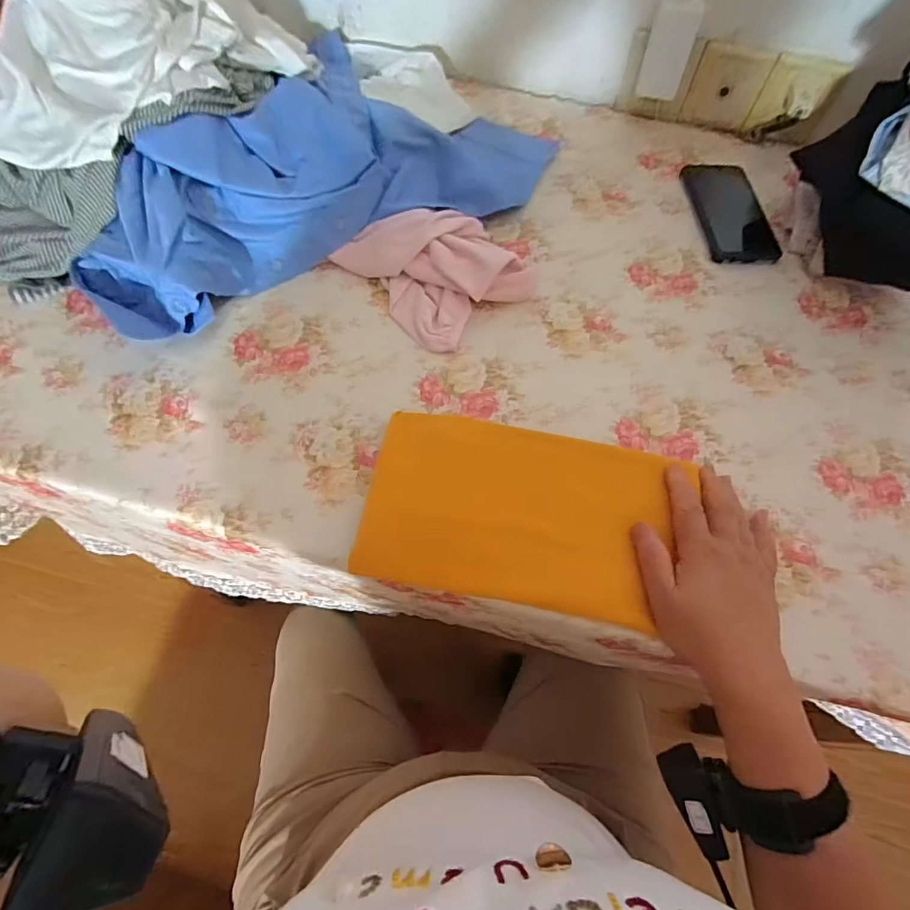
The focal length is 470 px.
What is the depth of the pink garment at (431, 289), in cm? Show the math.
Edges: (345, 243), (458, 348)
Physical size ≈ 15.7 cm
Size in pixels = √((458 − 345)² + (348 − 243)²) = 154 px
Depth = focal length × physical size ÷ size in pixels = 470 × 15.7 ÷ 154 = 47.9 cm
